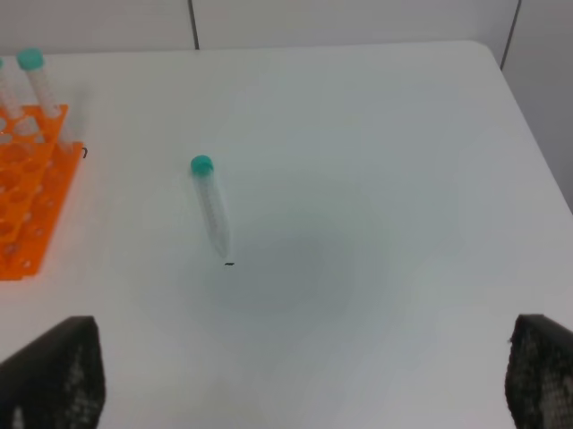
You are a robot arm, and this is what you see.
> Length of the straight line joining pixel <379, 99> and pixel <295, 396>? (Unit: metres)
Approximately 0.366 m.
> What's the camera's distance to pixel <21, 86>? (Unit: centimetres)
It's 65.1 cm away.
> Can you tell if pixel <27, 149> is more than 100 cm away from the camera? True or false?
false
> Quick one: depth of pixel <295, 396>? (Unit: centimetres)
Maybe 39.0 cm.
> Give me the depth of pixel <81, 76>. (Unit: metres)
Roughly 0.663 m.
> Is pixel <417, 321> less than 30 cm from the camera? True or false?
false
